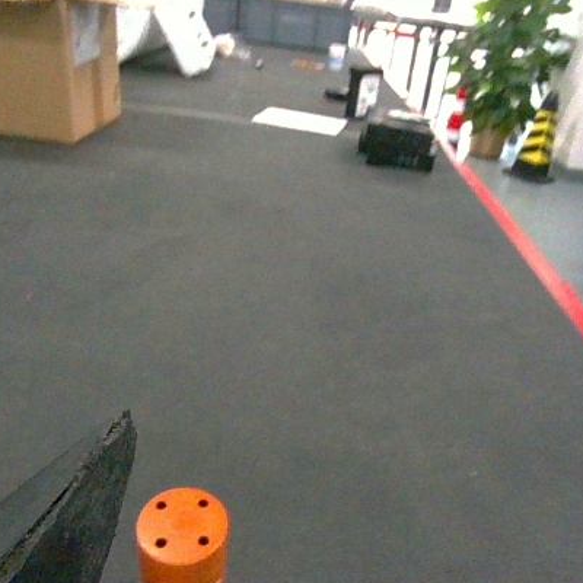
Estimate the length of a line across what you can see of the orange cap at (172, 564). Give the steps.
Real span: about 4.1 cm
Edges: (140, 564), (225, 564)
Apparent span = 225 - 140 = 85 px
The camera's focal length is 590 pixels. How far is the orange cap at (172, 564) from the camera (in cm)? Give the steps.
Distance = focal length * real span / apparent span = 590 * 4.1 / 85 = 28.5 cm
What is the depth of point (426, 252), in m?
0.832
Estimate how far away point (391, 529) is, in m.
0.400
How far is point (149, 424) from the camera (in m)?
0.460
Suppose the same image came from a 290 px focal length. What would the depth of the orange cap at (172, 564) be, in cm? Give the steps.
Distance = focal length * real span / apparent span = 290 * 4.1 / 85 = 14.0 cm
